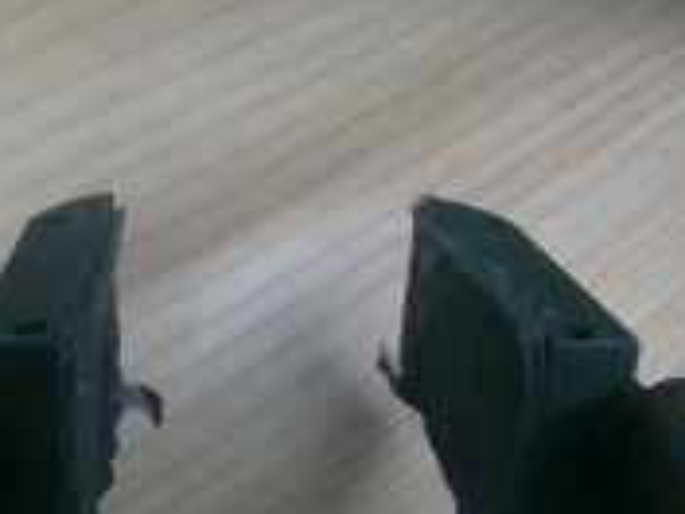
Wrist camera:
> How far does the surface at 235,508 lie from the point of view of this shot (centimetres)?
The surface at 235,508 sits about 11.1 cm away.
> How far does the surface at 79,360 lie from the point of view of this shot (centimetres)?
The surface at 79,360 sits about 7.2 cm away.
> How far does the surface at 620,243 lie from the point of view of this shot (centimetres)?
The surface at 620,243 sits about 14.7 cm away.
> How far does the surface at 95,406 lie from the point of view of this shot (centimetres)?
The surface at 95,406 sits about 7.9 cm away.
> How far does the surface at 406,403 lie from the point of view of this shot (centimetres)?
The surface at 406,403 sits about 12.0 cm away.
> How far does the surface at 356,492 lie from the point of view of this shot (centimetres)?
The surface at 356,492 sits about 11.6 cm away.
